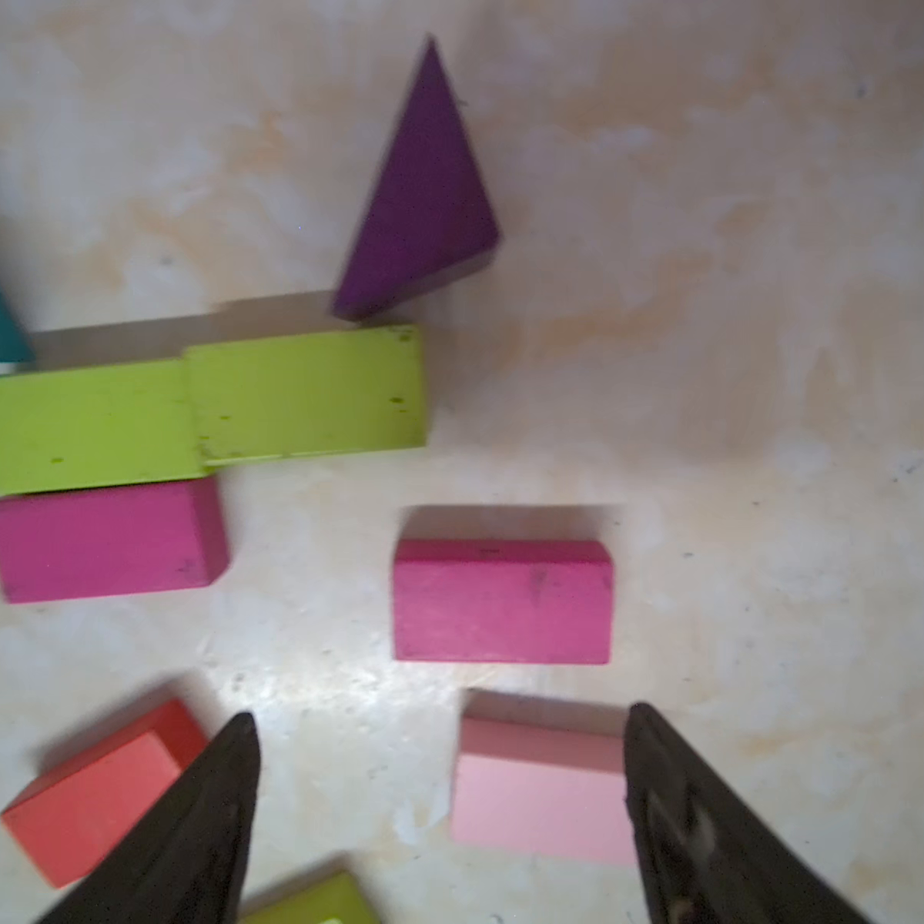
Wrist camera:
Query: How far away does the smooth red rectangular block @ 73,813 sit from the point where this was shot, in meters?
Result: approximately 0.157m
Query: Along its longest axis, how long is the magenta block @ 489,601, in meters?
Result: approximately 0.059m
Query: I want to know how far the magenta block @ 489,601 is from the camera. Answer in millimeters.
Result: approximately 139mm
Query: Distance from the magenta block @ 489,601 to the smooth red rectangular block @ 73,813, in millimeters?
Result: approximately 141mm
